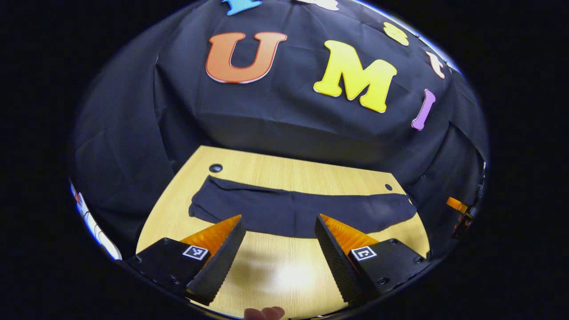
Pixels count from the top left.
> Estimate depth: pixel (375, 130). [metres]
0.551 metres
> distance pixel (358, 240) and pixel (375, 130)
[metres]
0.642 metres
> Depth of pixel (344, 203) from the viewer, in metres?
0.448 metres
